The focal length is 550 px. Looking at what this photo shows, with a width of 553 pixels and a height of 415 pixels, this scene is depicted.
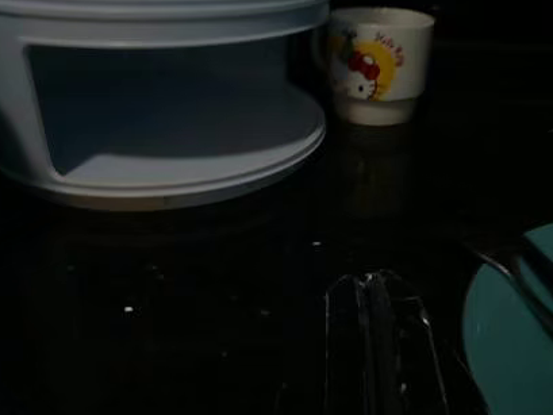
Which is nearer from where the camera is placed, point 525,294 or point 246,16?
point 525,294

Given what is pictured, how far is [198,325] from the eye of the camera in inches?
9.72

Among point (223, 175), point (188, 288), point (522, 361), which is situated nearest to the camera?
point (522, 361)

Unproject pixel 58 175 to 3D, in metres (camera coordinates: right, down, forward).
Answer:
(-0.122, -0.019, 0.323)

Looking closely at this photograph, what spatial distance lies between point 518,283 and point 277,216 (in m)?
0.14

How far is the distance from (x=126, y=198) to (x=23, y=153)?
6.1 centimetres

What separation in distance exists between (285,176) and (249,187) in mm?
33

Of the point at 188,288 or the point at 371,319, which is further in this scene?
the point at 188,288

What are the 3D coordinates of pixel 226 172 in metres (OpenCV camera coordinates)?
(-0.030, -0.021, 0.335)

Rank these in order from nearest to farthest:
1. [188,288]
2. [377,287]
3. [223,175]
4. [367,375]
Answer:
1. [367,375]
2. [377,287]
3. [188,288]
4. [223,175]

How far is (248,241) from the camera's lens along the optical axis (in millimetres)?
302

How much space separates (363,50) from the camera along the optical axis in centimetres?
40.9

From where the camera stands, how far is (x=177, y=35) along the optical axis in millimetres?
277

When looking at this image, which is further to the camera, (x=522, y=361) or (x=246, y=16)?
(x=246, y=16)

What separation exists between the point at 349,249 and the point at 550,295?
0.339 ft

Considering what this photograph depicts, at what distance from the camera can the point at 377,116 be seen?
43.5cm

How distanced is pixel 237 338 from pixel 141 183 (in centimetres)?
12.6

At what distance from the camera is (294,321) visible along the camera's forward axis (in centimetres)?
24.8

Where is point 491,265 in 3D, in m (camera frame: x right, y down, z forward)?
(0.100, 0.027, 0.248)

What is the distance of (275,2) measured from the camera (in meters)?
0.30

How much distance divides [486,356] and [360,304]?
135 mm

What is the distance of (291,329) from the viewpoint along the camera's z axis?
0.24 metres

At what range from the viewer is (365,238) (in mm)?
304
